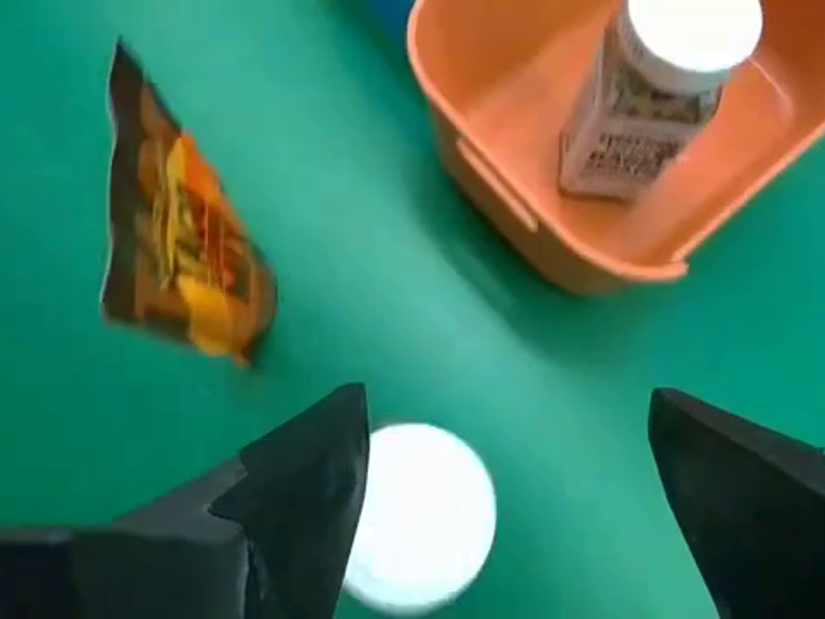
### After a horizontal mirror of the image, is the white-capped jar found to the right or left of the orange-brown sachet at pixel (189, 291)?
left

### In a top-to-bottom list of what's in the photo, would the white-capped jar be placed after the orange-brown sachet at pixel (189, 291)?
no

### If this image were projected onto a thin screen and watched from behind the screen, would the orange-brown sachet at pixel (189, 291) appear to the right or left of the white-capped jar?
right

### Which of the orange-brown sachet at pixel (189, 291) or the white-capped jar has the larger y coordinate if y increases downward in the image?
the orange-brown sachet

